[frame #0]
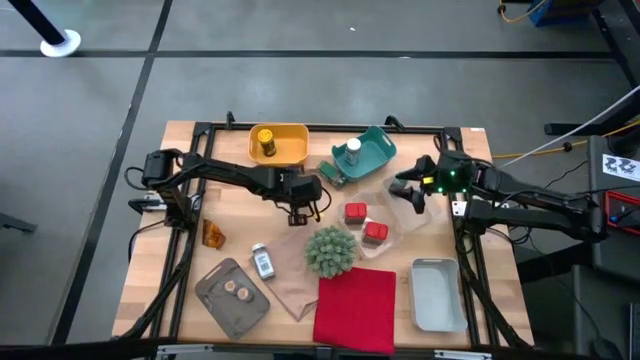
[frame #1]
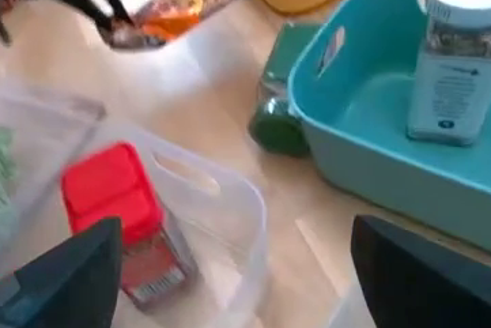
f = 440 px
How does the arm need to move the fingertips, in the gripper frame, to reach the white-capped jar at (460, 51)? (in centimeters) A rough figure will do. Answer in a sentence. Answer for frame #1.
Getting the fingertips onto the white-capped jar at (460, 51) requires moving 13 centimeters right, 3 centimeters up and 15 centimeters forward.
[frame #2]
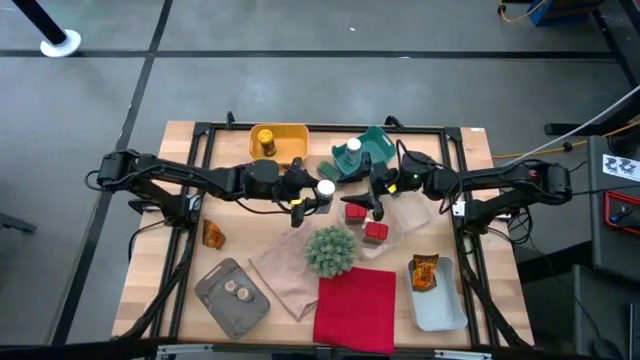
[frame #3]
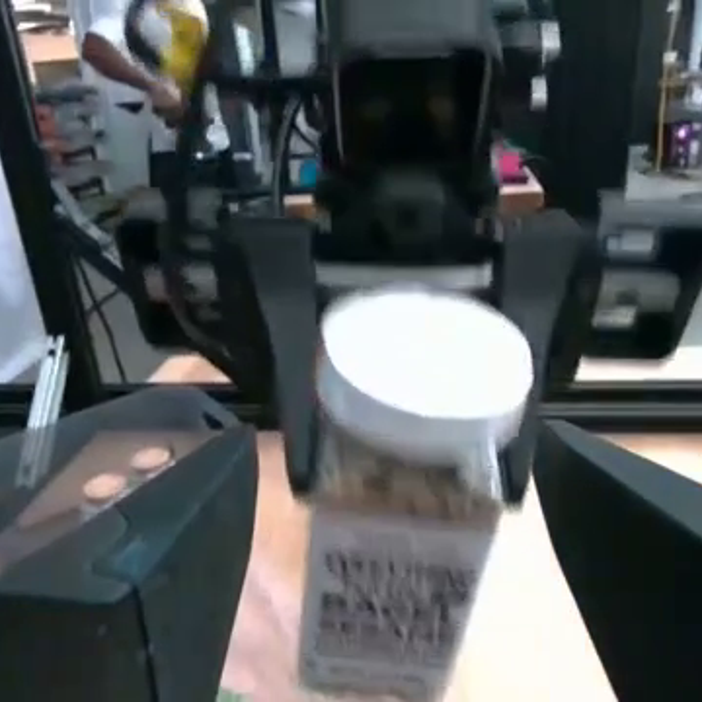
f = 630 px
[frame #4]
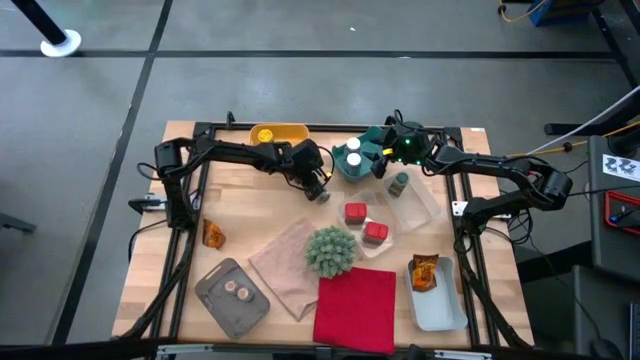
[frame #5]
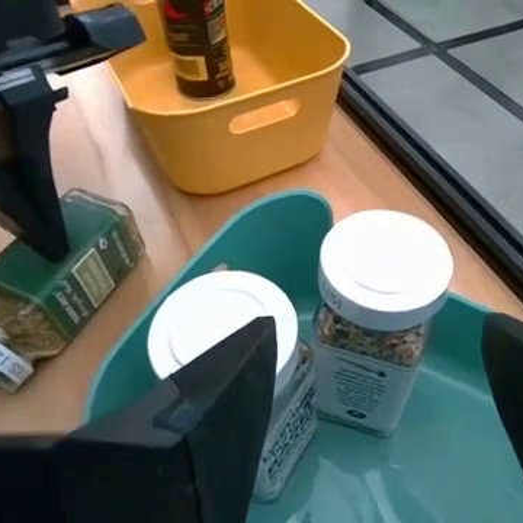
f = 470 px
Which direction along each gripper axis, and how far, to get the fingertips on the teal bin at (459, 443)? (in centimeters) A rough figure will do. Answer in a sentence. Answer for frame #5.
To touch the teal bin at (459, 443), the robot must shift its gripper 5 centimeters right, 11 centimeters down and 9 centimeters forward.
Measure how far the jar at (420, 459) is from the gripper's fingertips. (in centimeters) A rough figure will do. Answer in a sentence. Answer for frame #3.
From the fingertips, the distance to the jar at (420, 459) comes to 2 centimeters.
